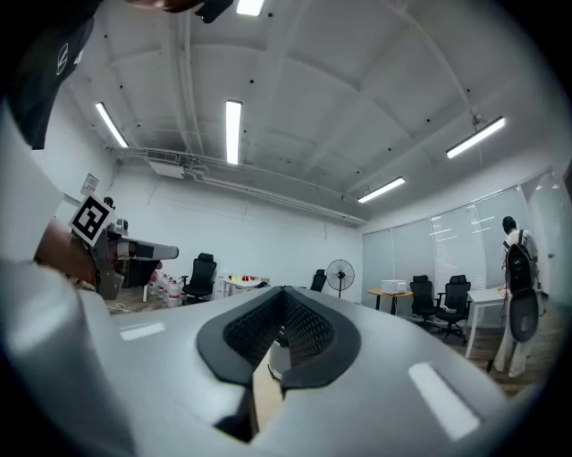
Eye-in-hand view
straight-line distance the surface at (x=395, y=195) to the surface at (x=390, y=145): 1.7 m.
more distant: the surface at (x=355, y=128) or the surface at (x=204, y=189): The surface at (x=204, y=189).
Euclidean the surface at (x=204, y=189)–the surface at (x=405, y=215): 5.6 m.
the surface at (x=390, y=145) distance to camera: 2.4 m.
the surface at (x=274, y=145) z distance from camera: 3.1 m.
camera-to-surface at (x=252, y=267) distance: 3.2 m.
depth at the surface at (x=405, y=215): 3.0 m.
